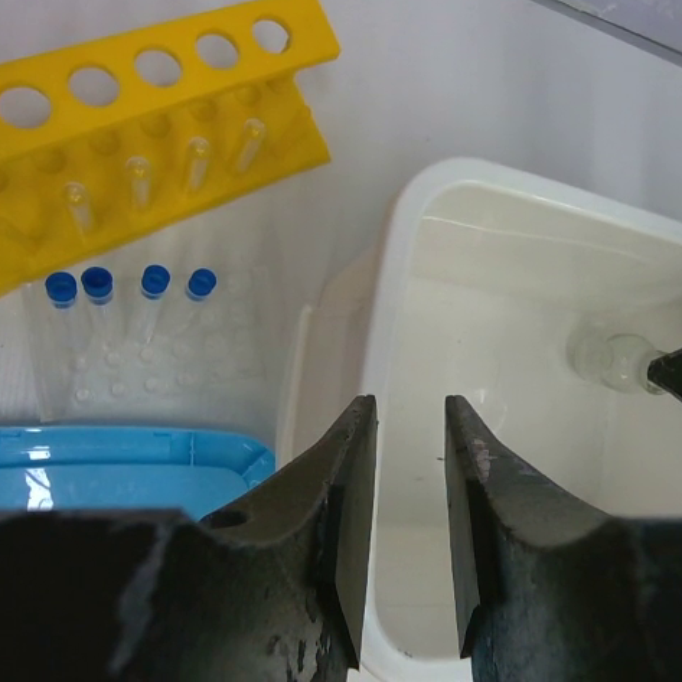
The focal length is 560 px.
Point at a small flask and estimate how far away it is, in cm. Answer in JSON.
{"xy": [609, 358], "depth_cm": 46.6}
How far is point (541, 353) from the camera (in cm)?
48.1
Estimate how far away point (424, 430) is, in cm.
43.1
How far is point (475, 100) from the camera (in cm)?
46.5
